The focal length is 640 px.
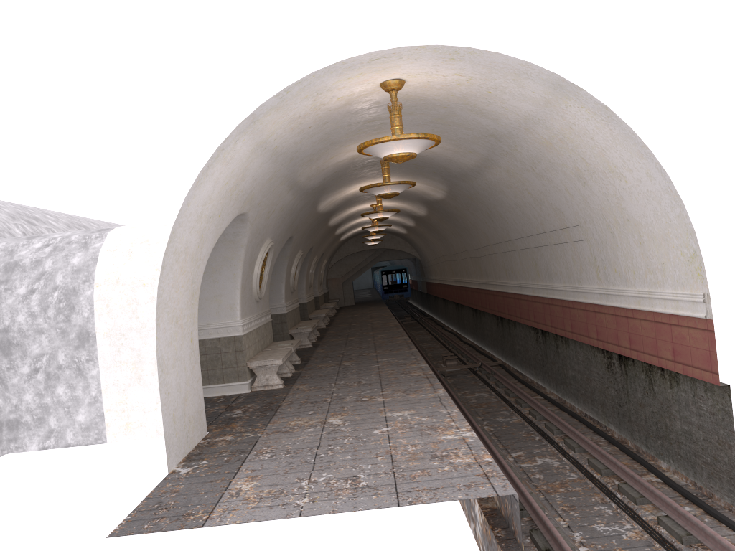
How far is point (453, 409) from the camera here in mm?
7898

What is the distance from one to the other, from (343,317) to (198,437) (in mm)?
19831

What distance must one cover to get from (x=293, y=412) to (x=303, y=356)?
247 inches

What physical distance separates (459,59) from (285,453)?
455cm

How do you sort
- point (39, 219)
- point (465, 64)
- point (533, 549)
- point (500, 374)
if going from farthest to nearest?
1. point (500, 374)
2. point (39, 219)
3. point (465, 64)
4. point (533, 549)

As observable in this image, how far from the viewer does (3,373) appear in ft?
26.3

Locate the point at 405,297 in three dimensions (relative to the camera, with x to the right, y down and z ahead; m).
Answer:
(2.82, 1.61, 46.79)

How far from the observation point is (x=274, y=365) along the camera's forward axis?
10802 mm

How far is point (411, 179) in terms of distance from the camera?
1528cm

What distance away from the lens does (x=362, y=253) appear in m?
36.2

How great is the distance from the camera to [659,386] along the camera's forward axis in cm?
798

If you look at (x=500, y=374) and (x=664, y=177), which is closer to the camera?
(x=664, y=177)

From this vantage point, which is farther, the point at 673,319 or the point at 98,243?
the point at 98,243

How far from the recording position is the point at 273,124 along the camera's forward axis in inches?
284

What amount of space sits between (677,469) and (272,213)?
7.32 metres

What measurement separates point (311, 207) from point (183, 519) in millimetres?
10360

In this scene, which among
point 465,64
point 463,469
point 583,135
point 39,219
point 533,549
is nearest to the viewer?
point 463,469

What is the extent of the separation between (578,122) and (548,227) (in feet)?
12.8

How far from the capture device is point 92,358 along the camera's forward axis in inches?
316

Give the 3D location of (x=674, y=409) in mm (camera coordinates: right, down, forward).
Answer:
(3693, 1611, 7661)

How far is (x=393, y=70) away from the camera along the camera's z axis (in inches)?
279

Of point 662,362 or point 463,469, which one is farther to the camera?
point 662,362

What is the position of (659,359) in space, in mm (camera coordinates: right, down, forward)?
(3530, 1018, 7683)
